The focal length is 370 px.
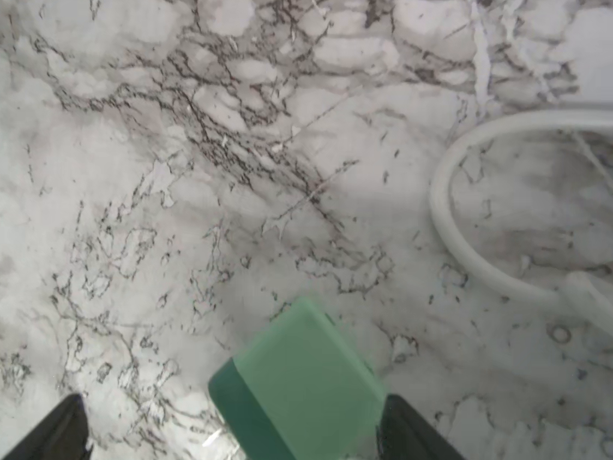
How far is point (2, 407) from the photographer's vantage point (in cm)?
15.5

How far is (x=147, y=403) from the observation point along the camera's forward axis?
14.8 centimetres

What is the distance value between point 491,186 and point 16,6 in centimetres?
26.0

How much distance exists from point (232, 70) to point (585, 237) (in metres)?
0.141

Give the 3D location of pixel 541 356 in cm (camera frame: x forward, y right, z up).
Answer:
(13.6, 7.3, -3.7)

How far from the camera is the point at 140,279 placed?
152 millimetres

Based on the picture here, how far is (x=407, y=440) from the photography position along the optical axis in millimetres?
89

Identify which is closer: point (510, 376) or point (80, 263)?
point (510, 376)

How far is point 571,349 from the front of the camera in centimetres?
13.5

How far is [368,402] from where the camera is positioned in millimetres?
107

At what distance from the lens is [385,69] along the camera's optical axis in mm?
150

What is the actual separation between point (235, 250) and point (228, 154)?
0.128 feet

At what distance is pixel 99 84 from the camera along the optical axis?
16.7 centimetres

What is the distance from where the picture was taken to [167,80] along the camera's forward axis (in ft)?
0.531

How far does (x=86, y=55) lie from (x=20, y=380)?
155mm

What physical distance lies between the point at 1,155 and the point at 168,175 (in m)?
0.106

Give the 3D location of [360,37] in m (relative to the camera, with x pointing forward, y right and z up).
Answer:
(0.153, 0.021, 0.074)

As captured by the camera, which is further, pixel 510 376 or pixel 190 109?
pixel 190 109

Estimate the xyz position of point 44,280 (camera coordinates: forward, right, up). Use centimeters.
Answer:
(15.8, -12.7, -2.3)

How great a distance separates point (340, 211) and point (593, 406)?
0.308ft
